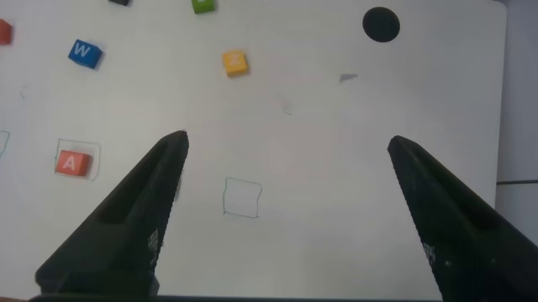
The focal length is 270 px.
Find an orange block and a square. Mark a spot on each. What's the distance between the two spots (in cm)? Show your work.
Orange block: pixel (73, 160), depth ≈ 35.0 cm
Square: pixel (241, 191), depth ≈ 37.4 cm
Difference across the image ≈ 22.0 cm
Depth difference = 37.4 - 35.0 = 2.4 cm
Total distance = √(difference across the image² + depth difference²) = √(22.0² + 2.4²) = 22.1 cm
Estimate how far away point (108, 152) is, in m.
0.37
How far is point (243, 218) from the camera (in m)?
0.37
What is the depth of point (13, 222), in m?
0.35
